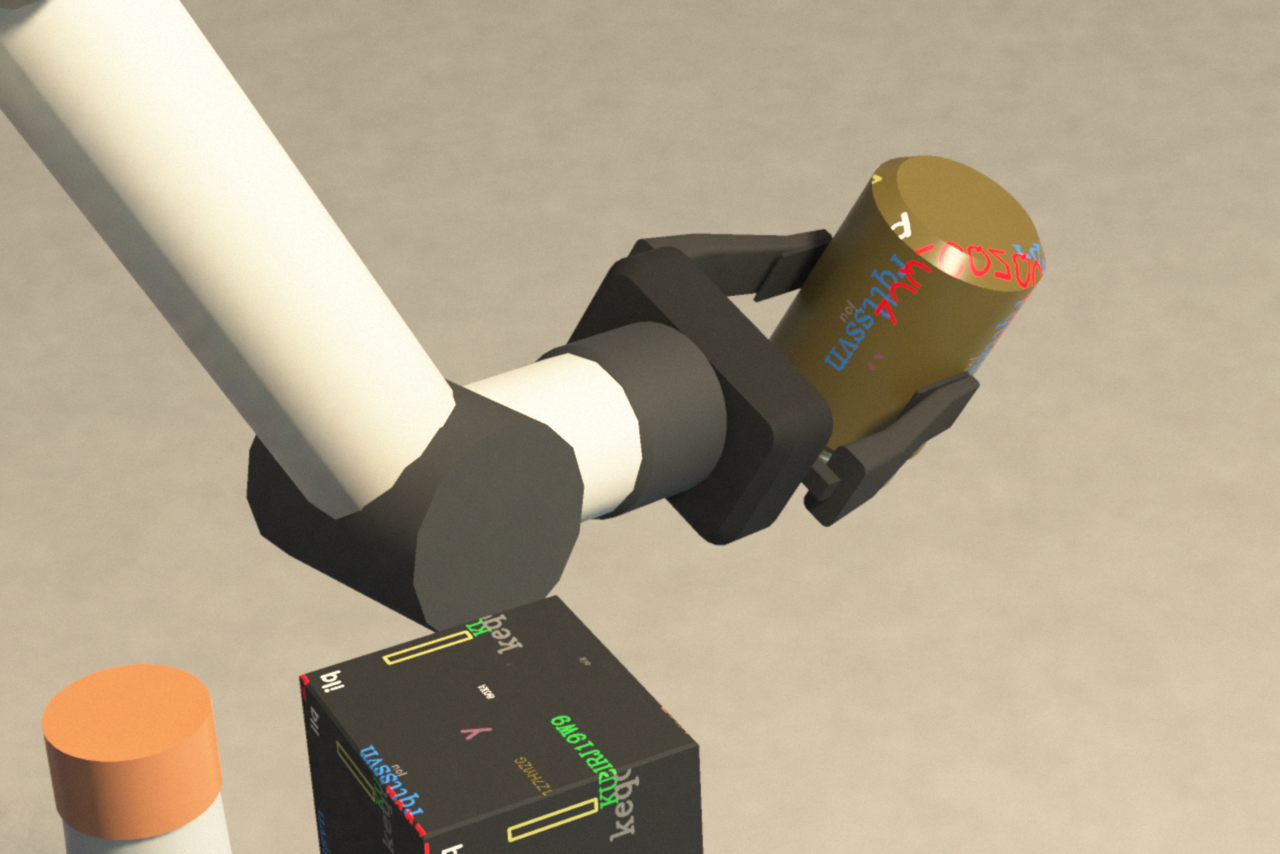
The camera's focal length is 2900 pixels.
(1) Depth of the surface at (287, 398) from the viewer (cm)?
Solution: 75
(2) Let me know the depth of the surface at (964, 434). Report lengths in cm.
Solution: 243
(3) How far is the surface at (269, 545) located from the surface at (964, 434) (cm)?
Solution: 58
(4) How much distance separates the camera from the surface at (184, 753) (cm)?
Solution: 51
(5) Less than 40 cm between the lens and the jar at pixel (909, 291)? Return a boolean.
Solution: false
